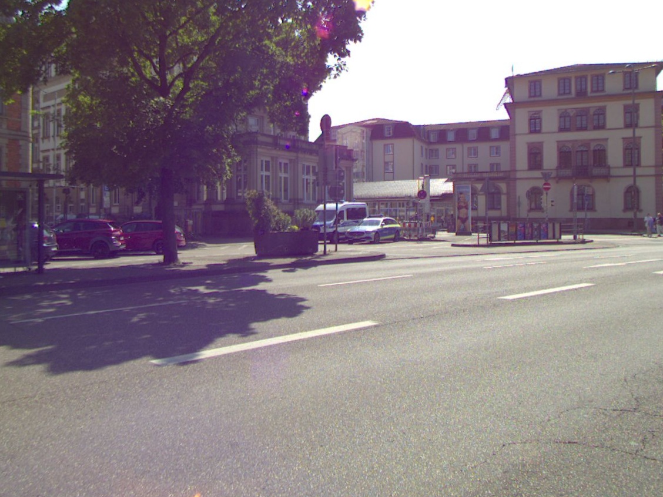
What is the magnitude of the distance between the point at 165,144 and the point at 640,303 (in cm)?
1080

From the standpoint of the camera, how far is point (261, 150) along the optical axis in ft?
132

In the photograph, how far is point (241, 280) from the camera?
12716mm

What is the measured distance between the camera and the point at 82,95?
17852 millimetres

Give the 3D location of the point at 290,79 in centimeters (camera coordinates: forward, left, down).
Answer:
(1454, 107, -414)

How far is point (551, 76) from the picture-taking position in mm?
63025

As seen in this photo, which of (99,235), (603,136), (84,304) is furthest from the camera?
(603,136)

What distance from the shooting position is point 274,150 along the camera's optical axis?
41793mm

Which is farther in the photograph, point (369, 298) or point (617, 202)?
point (617, 202)

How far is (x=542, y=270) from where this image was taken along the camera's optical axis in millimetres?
14666

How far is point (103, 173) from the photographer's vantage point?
553 inches

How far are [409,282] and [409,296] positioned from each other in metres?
2.10

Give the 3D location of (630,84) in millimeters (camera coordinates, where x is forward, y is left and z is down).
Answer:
(60944, -29589, -15901)

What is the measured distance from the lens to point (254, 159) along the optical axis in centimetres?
4002

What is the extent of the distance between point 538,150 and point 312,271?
180 ft

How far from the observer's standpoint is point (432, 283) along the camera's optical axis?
12.1m

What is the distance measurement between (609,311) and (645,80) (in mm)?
60419

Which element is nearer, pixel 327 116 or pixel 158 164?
pixel 158 164

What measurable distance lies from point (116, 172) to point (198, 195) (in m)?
30.3

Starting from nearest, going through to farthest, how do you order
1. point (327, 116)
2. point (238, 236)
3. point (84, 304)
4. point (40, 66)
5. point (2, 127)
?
point (84, 304)
point (40, 66)
point (327, 116)
point (2, 127)
point (238, 236)

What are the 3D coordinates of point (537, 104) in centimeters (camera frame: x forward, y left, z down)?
(6328, -2147, -1473)

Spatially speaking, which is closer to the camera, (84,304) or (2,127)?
(84,304)

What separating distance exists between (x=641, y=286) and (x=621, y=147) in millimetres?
55407
